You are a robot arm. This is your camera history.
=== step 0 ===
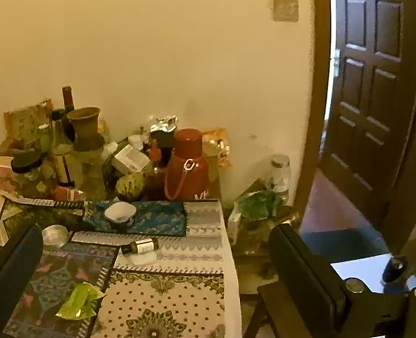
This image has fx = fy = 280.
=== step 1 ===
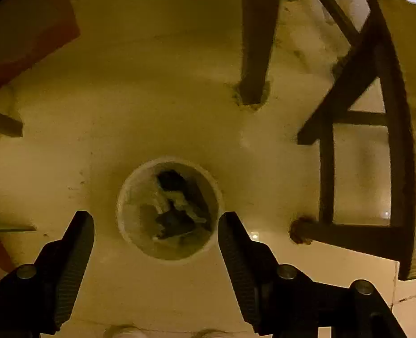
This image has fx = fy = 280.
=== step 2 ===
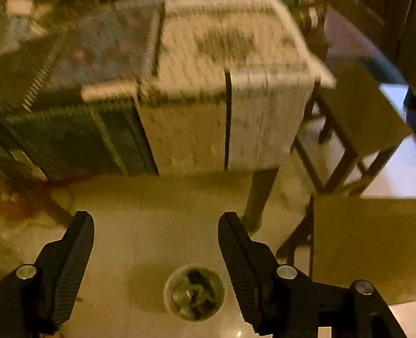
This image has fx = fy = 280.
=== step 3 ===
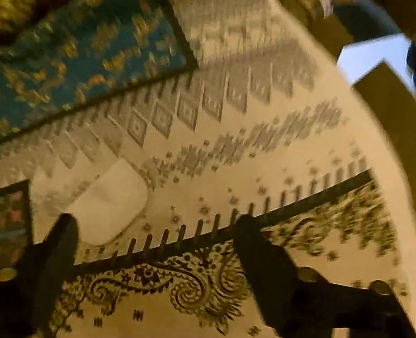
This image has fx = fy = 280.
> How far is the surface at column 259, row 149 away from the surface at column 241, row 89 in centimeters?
Between the surface at column 259, row 149 and the surface at column 241, row 89, the distance is 4.3 centimeters.
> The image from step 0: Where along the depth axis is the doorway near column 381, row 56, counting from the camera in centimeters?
The distance from the camera to the doorway near column 381, row 56 is 125.9 centimeters.
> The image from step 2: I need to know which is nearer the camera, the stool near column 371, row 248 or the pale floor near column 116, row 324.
Weighing the stool near column 371, row 248 against the pale floor near column 116, row 324 for camera distance, the nearer is the stool.
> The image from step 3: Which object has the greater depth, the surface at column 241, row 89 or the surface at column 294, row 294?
In terms of distance to the camera, between the surface at column 241, row 89 and the surface at column 294, row 294 the larger belongs to the surface at column 241, row 89.
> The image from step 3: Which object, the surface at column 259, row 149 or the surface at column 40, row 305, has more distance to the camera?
Of the surface at column 259, row 149 and the surface at column 40, row 305, the one with the larger depth is the surface at column 259, row 149.
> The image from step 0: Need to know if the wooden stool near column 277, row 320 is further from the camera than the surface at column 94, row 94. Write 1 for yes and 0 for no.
0
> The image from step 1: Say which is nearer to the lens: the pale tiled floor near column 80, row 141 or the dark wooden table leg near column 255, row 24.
Depth-wise, of the pale tiled floor near column 80, row 141 and the dark wooden table leg near column 255, row 24, the nearer is the dark wooden table leg.
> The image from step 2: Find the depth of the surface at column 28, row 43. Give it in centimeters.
The estimated depth of the surface at column 28, row 43 from the camera is 46.0 centimeters.
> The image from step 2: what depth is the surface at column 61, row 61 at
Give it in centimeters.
The distance from the camera to the surface at column 61, row 61 is 40.7 centimeters.
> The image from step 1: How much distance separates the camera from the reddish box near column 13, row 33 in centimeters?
The z-distance from the camera to the reddish box near column 13, row 33 is 52.3 centimeters.
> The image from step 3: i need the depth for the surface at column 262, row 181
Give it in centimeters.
The scene depth at the surface at column 262, row 181 is 15.1 centimeters.
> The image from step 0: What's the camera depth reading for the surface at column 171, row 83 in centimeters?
The distance between the lens and the surface at column 171, row 83 is 82.4 centimeters.
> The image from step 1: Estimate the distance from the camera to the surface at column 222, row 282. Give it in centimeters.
Along the camera's viewing axis, the surface at column 222, row 282 is 57.9 centimeters out.
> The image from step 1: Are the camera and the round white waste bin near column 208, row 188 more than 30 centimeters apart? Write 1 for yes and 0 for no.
1
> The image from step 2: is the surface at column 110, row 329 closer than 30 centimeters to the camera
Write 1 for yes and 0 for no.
0
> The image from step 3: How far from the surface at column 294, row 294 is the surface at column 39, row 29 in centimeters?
Taking depth into account, the surface at column 39, row 29 and the surface at column 294, row 294 are 23.2 centimeters apart.
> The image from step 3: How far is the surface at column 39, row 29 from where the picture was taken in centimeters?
The surface at column 39, row 29 has a depth from the camera of 16.5 centimeters.
